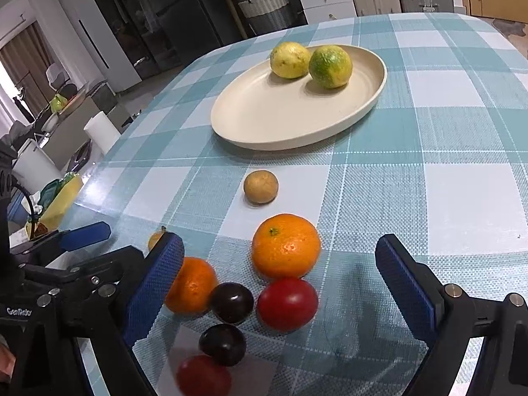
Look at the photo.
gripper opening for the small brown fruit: 1.0in.
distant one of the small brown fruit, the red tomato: The small brown fruit.
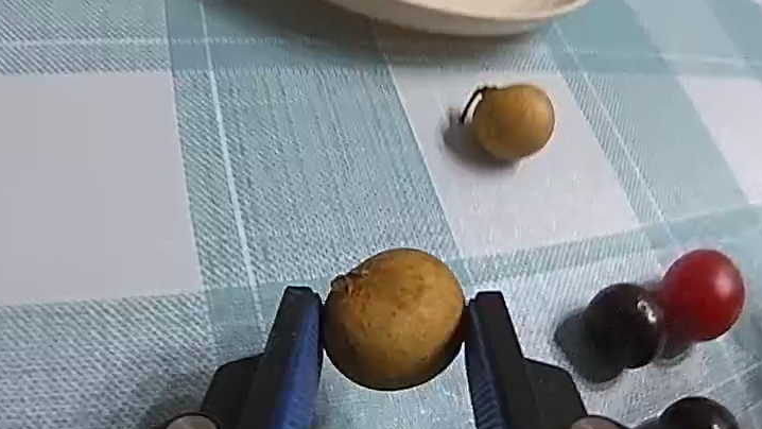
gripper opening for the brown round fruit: 1.0in.
